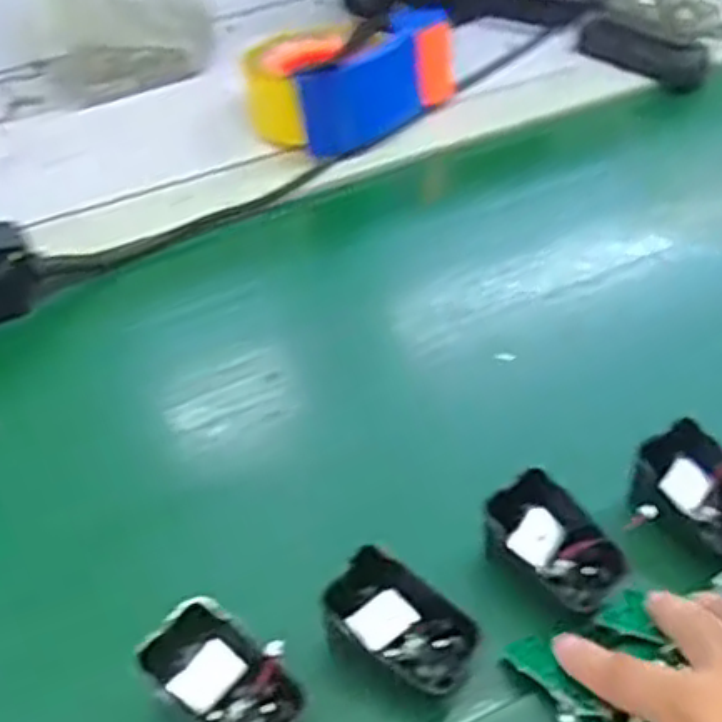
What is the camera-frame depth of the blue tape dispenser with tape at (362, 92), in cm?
75.9
